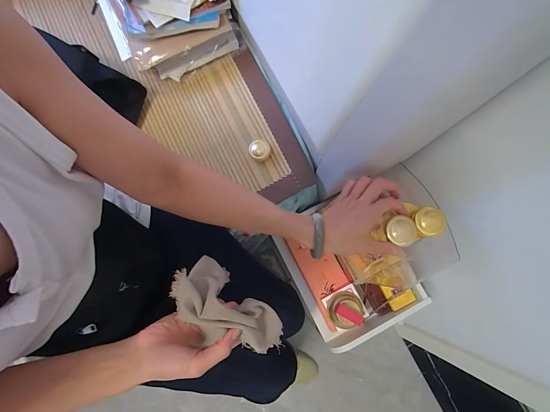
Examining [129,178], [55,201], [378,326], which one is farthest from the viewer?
[378,326]

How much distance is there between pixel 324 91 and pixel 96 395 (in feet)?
2.57

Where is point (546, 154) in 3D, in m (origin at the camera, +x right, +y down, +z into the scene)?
(0.378, -0.072, 0.386)

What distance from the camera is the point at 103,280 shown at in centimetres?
40.4

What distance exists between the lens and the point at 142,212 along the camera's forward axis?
49.9cm

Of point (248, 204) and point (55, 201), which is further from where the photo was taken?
point (248, 204)

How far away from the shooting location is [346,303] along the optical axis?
61.4cm

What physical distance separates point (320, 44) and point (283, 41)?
0.12 metres

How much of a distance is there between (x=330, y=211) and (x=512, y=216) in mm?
346

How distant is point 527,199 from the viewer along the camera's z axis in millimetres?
459

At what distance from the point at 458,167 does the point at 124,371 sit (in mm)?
541

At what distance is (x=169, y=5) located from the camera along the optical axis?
21.74 inches

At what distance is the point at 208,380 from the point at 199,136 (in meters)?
0.50

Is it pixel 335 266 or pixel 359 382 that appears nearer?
pixel 335 266

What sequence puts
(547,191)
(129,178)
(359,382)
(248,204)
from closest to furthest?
(129,178), (248,204), (547,191), (359,382)

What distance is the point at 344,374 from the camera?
3.199 feet

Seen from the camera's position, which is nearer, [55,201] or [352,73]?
[55,201]

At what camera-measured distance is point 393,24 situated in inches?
21.52

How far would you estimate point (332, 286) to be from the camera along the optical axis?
0.68 meters

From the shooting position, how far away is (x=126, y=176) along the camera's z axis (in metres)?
0.30

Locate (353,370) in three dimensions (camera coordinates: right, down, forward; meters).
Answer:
(0.275, 0.578, 0.971)

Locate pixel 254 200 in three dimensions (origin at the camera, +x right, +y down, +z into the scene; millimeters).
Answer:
(-28, -8, 382)

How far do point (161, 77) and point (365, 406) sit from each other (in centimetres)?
118.5
